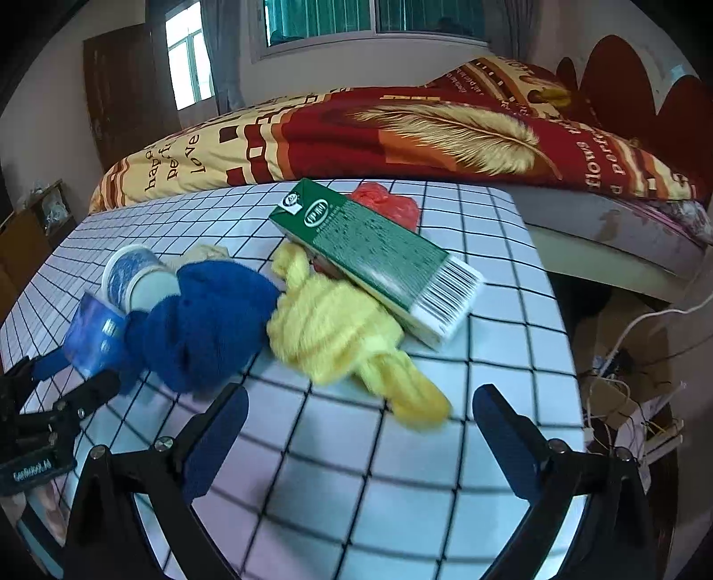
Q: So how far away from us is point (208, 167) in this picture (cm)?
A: 43.2 cm
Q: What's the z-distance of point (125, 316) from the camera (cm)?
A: 13.2 cm
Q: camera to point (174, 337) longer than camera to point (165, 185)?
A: No
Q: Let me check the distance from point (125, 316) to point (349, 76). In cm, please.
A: 188.5 cm
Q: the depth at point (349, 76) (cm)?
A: 128.6 cm
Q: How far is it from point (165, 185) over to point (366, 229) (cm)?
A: 59.4 cm
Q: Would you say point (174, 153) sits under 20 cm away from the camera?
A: No
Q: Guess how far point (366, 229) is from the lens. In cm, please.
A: 14.1 cm
